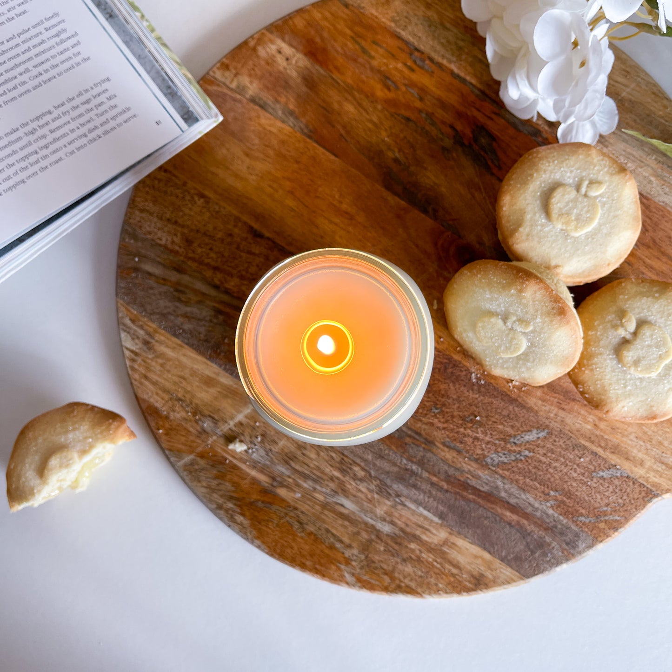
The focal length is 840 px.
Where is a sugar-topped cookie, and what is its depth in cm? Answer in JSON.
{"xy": [513, 320], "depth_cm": 36.5}
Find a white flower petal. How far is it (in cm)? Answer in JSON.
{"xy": [553, 35], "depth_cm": 34.3}
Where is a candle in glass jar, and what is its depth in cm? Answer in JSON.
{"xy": [335, 347], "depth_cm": 37.5}
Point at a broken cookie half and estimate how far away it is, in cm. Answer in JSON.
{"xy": [62, 451], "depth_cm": 38.3}
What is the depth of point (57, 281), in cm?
41.3
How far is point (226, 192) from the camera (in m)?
0.389
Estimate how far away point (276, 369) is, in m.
0.372
